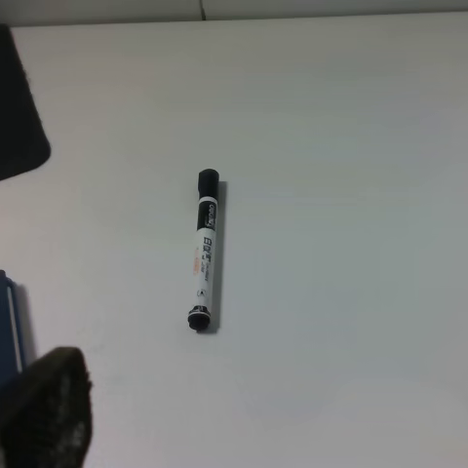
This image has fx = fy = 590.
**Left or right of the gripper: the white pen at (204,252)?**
Left.

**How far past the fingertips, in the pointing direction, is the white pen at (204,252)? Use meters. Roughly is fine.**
0.29 m.

